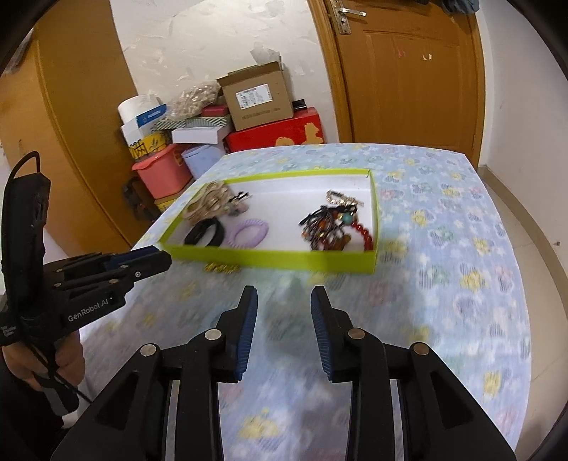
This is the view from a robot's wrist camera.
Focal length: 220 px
The camera sees the surface at (452, 245) at a depth of 7.4 inches.
The depth of the surface at (184, 137) is 28.9 inches.
The photo places the surface at (264, 367) at a depth of 6.2 inches.
The photo places the pale blue floral cloth near (462, 284) at a depth of 6.1 inches.
The estimated depth of the surface at (320, 185) from the camera is 12.1 inches.
A string stretched from the surface at (402, 112) to the pale blue floral cloth near (462, 284) would measure 38.5 inches.
